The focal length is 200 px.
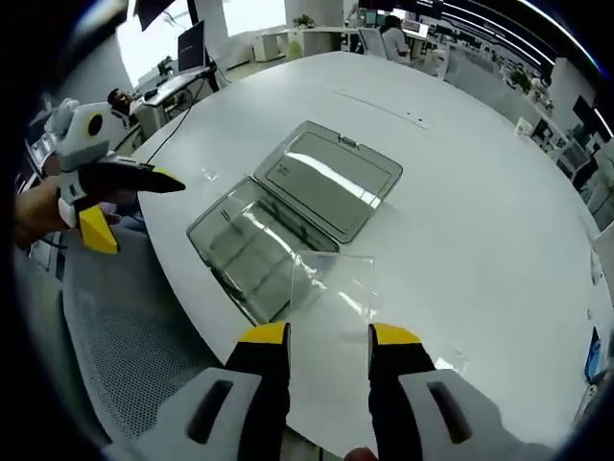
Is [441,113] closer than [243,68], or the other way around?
[441,113]

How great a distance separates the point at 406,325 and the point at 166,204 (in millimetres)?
449

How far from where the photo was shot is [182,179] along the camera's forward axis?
33.5 cm

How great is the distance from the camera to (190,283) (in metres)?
0.234

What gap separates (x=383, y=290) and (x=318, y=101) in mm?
479

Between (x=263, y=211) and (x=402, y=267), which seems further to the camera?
(x=263, y=211)

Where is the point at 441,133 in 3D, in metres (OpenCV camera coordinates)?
(0.285, -0.239, 0.383)

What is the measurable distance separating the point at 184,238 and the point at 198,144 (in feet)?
0.895

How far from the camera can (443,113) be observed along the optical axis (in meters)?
0.443

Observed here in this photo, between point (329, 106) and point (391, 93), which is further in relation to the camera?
point (391, 93)

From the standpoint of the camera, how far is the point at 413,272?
9.23 inches

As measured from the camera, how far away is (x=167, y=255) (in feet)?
0.835

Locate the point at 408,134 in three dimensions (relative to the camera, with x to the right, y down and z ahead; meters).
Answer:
(0.183, -0.213, 0.372)

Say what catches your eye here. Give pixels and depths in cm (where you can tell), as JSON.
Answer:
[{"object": "round white table", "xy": [480, 240], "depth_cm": 25.0}, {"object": "clear divider", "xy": [331, 283]}, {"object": "guide fixture", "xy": [247, 252], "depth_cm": 25.4}]

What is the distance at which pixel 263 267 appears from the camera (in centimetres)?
24.3

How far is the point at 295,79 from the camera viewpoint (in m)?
0.559

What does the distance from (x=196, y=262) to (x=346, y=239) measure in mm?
215

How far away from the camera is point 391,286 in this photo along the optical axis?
22.8 cm
